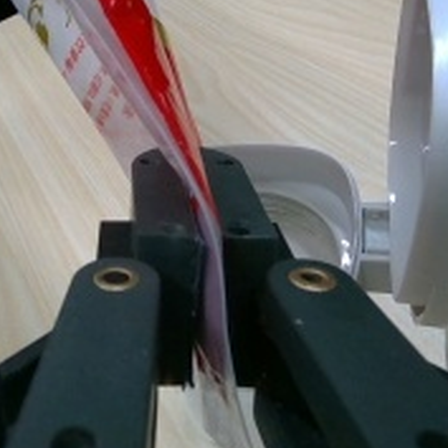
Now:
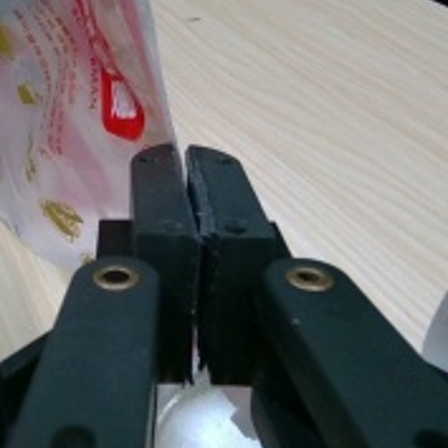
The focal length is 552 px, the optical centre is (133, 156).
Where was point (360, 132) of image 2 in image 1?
[392, 24]
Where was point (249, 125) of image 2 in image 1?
[280, 38]
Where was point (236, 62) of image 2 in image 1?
out of view
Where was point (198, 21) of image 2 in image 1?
out of view
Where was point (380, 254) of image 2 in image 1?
hidden
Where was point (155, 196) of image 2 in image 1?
on the gripper
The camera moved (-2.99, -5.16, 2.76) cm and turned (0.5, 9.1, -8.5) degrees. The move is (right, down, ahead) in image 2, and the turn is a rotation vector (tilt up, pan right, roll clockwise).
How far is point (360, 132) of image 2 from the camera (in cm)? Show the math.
Match in image 1: (392, 24)
Lens distortion: small
Without the rotation = (392, 24) rotated by (-0.5, -9.1, 8.5) degrees = (306, 68)
Parallax in y = 68 - 132 = -64 px
Pixels from centre = 68 - 156 = -88 px
Depth = (focal length * move down - pixels from centre * move ahead) / parallax = (552 * (-5.16) - (-88) * 2.76) / (-64) = (-2848.32 - (-242.88)) / (-64) = -2605.44 / (-64) = 40.7 cm
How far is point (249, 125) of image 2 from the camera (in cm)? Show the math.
Match in image 1: (280, 38)
Lens distortion: small
Without the rotation = (280, 38) rotated by (-0.5, -9.1, 8.5) degrees = (204, 62)
Parallax in y = 62 - 125 = -63 px
Pixels from centre = 62 - 156 = -94 px
Depth = (focal length * move down - pixels from centre * move ahead) / parallax = (552 * (-5.16) - (-94) * 2.76) / (-63) = (-2848.32 - (-259.44)) / (-63) = -2588.88 / (-63) = 41.1 cm
